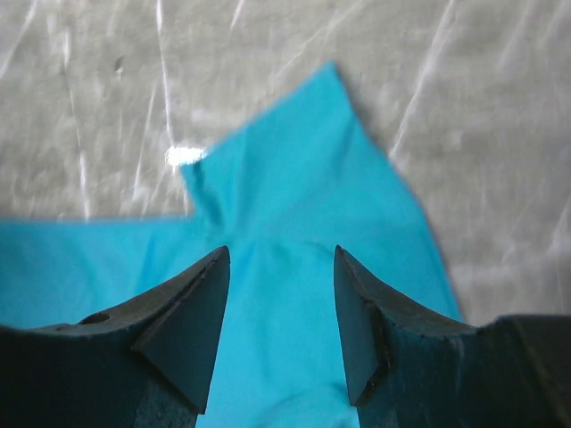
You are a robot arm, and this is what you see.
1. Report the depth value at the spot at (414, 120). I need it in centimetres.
Estimated at 24.0 cm.
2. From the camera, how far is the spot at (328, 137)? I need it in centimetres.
I'd say 25.2 cm.
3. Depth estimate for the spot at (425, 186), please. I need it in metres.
Its depth is about 0.243 m.
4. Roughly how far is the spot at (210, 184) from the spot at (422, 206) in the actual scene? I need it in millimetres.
It comes to 165 mm.
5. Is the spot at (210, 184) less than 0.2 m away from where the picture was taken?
no
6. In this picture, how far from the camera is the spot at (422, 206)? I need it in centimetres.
I'd estimate 24.5 cm.
